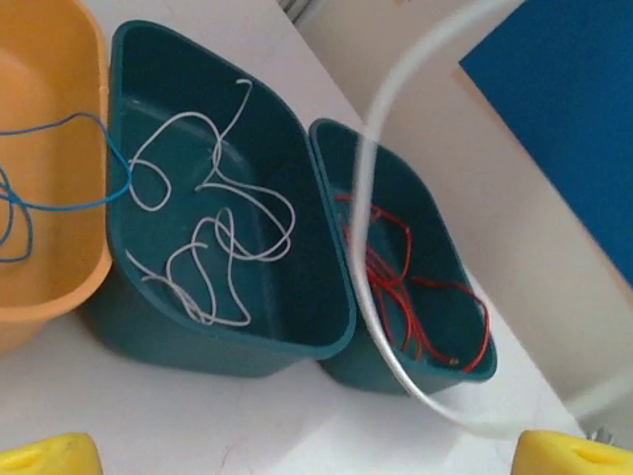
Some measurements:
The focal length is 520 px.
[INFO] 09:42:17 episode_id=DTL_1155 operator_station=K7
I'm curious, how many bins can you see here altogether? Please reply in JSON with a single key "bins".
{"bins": 3}
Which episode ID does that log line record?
The log line records the episode ID DTL_1155.
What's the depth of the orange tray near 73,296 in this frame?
~20.5 centimeters.
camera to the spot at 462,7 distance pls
~67.9 centimeters.
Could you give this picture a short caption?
Coloured wires sorted into plastic bins on a pale surface, seen from a gripper's camera.
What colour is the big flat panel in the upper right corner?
Dark blue
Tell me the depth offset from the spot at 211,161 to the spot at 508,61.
~23.7 centimeters.
